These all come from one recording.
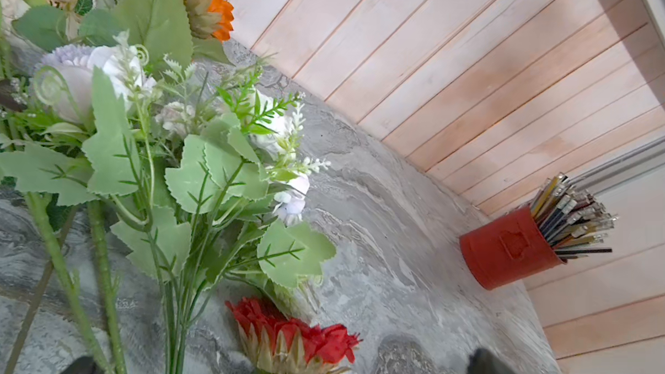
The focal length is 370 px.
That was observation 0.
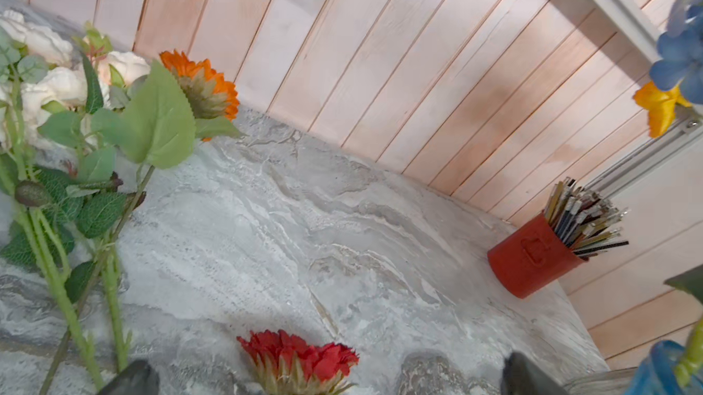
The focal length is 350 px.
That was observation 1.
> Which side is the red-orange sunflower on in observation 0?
left
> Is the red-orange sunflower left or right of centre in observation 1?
left
